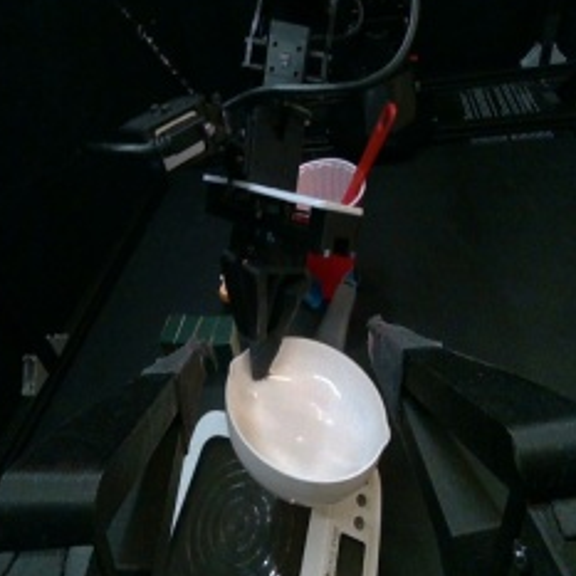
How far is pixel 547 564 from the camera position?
6.9 centimetres

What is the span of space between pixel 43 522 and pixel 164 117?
20.6 cm

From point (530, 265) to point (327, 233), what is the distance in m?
0.337

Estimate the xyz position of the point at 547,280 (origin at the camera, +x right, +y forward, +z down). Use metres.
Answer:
(0.296, 0.448, -0.006)

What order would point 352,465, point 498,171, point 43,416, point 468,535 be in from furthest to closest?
point 498,171, point 43,416, point 352,465, point 468,535

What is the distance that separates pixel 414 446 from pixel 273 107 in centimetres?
20.0

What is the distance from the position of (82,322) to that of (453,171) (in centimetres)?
57.8

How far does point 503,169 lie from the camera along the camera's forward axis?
0.582 meters

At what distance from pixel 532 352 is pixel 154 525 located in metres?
0.407

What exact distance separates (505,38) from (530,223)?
0.398 metres

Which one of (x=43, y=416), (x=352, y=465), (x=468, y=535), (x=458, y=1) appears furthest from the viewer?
(x=458, y=1)

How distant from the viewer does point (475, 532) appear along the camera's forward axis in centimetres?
10.2

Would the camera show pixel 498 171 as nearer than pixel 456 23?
Yes

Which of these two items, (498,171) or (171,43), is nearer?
(498,171)

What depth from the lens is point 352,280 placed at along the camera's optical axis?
0.489 metres

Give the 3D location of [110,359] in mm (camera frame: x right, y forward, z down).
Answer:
(-233, 493, 70)

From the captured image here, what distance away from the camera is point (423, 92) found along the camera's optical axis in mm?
737

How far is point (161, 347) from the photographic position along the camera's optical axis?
444mm

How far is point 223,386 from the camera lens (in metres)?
0.421

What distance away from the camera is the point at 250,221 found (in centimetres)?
27.4

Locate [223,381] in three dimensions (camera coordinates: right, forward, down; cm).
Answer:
(-7.2, 42.4, 7.8)

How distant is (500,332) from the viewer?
41.8 centimetres

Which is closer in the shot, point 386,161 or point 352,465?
point 352,465
